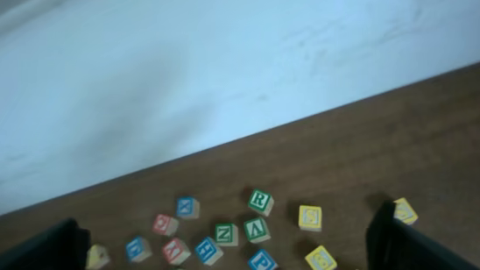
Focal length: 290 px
**Question:** Which horizontal direction must the yellow-faced wooden cube near (321,261) itself travel to be centred in the picture?
**Answer:** left

**Question:** Is the yellow block near (309,212) too wide to fit in the gripper, which opens to 0.014 metres?
**Answer:** yes

**Question:** Looking at the frame, which way is the blue block near (263,265) from the yellow block near (309,212), up or down?
**Answer:** down

**Question:** Where is the yellow-faced wooden cube near (321,261) vertically in the frame compared to the yellow block near (309,212), up or down?
**Answer:** down

